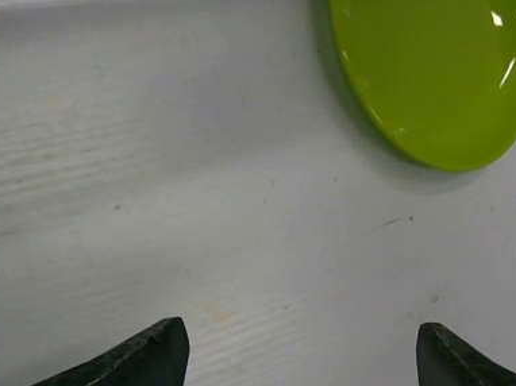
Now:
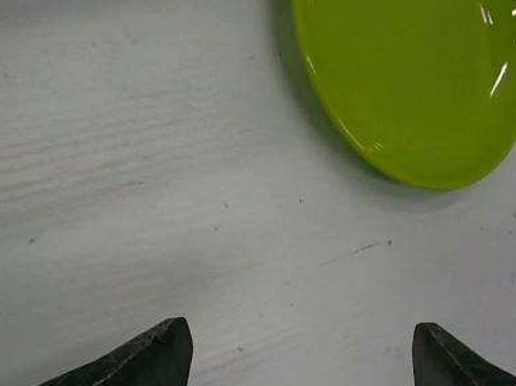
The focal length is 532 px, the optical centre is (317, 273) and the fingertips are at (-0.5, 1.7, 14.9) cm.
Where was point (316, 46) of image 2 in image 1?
[351, 44]
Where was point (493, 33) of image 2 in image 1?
[502, 32]
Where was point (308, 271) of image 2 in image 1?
[341, 242]
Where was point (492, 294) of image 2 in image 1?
[500, 270]
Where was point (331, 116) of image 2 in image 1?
[363, 104]
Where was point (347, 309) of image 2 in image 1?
[374, 278]
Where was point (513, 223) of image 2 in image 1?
out of view
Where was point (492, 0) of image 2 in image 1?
[501, 5]
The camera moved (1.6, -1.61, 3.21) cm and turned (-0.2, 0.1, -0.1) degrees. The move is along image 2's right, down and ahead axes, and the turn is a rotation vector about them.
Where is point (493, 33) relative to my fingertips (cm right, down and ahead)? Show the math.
Same point in image 1: (502, 32)
Lens distortion: small
Corrected for the turn = (502, 32) rotated by (0.2, -0.1, 0.1) degrees = (502, 30)
Shift in x = 502 − 493 = 9 px, too small to triangulate
Depth ≈ 28.3 cm
Right of the camera = (x − centre x) × depth ÷ focal length = (493 − 317) × 28.3 ÷ 532 = 9.4 cm
Down from the camera = (y − centre y) × depth ÷ focal length = (33 − 273) × 28.3 ÷ 532 = -12.8 cm
Offset = (right, down, depth) − fingertips = (9.4, -12.8, 28.3) − (-0.5, 1.7, 14.9) = (9.9, -14.5, 13.4) cm
Would the fingertips close on that exact spot? no
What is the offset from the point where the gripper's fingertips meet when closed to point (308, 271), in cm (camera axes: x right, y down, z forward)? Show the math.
Same point in image 1: (341, 242)
Lens distortion: small
Corrected for the turn = (341, 242) rotated by (0.2, -0.1, 0.1) degrees = (340, 240)
Shift in x = 340 − 308 = 32 px
Pixels from centre = 340 − 317 = 23 px
Depth = (focal length × move right − pixels from centre × move ahead) ÷ shift = (532 × 1.6 − 23 × 3.21) ÷ 32 = (851.2 − 73.83) ÷ 32 = 777.37 ÷ 32 = 24.3 cm
Right of the camera = (x − centre x) × depth ÷ focal length = (308 − 317) × 24.3 ÷ 532 = -0.4 cm
Down from the camera = (y − centre y) × depth ÷ focal length = (271 − 273) × 24.3 ÷ 532 = -0.1 cm
Offset = (right, down, depth) − fingertips = (-0.4, -0.1, 24.3) − (-0.5, 1.7, 14.9) = (0.1, -1.8, 9.4) cm
Would the fingertips close on that exact spot? no
